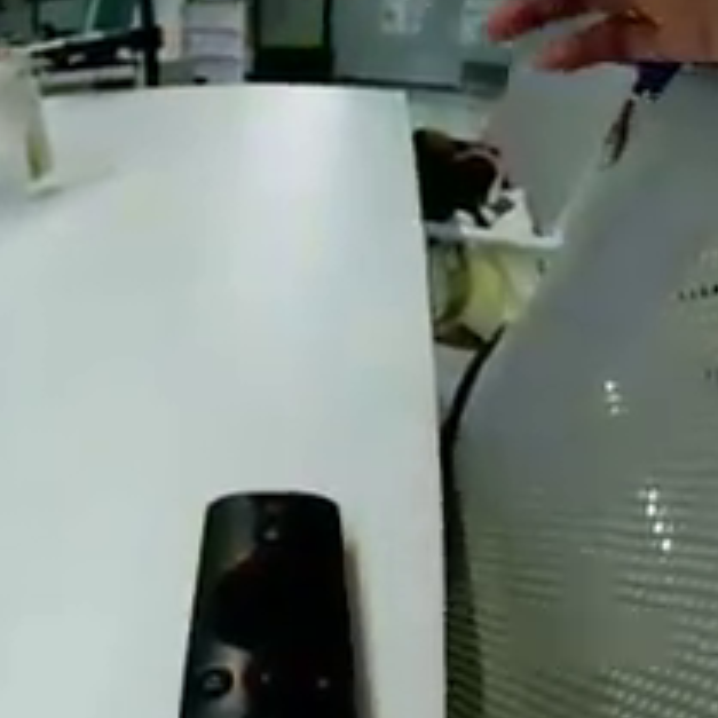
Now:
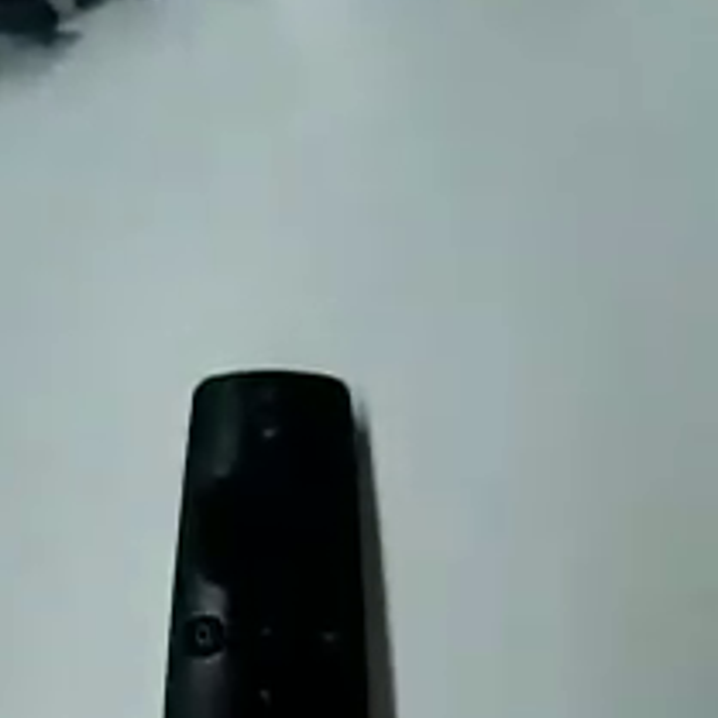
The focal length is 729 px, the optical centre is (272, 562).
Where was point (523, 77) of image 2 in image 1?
[3, 352]
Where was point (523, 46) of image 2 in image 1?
[46, 321]
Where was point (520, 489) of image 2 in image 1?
out of view
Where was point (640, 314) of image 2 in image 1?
out of view
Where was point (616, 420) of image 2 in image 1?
out of view
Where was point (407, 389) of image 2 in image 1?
out of view
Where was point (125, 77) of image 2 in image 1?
out of view
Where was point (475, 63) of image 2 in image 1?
out of view
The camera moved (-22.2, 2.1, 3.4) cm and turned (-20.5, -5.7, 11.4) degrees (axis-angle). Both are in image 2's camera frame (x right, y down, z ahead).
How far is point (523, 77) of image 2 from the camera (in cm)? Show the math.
In image 1: (3, 352)
Lens distortion: too large to triangulate
Estimated depth: about 23.3 cm
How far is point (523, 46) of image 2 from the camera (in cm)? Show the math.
In image 1: (46, 321)
Lens distortion: too large to triangulate
Estimated depth: about 24.6 cm
